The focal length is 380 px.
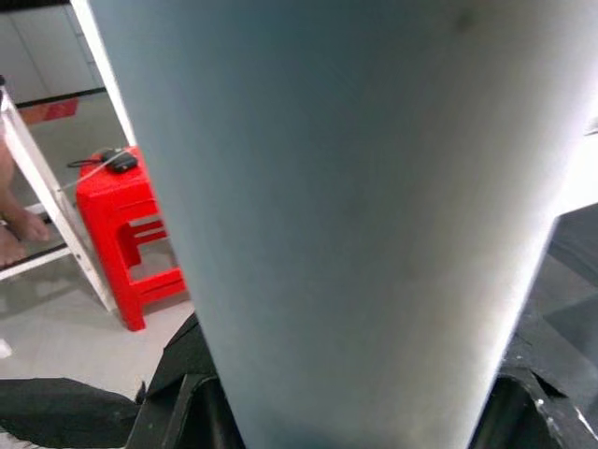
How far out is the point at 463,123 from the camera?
0.038 meters

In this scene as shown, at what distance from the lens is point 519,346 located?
6.5 centimetres

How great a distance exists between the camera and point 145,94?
0.044 metres

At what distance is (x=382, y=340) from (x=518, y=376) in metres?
0.028

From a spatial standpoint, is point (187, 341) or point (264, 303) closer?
point (264, 303)

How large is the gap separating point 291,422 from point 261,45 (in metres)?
0.053

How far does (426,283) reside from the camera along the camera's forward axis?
1.81 inches

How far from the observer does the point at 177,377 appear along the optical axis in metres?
0.064

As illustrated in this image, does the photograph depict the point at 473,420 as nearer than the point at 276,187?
No

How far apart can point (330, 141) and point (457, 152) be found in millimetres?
13

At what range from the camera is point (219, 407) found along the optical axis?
0.065 metres

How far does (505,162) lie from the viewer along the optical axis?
0.132 ft

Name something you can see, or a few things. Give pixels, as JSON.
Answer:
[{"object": "red stool", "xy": [130, 234]}]

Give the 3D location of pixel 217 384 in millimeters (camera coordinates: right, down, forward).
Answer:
(-14, 27, 64)

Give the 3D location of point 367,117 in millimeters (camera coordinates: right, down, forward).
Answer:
(7, -11, 37)

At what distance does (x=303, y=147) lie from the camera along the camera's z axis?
39 millimetres
